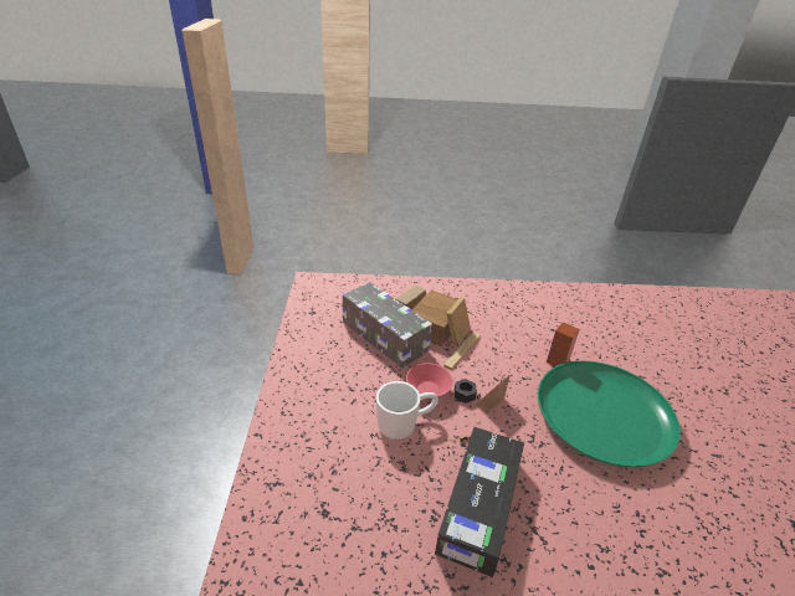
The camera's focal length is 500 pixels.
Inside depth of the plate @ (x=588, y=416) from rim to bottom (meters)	0.020 meters
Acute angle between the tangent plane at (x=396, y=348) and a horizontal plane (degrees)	90°
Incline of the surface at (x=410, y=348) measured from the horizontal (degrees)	90°
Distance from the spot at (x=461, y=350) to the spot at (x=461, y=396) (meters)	0.134 meters
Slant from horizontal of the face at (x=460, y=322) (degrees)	72°
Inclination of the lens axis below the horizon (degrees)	36°
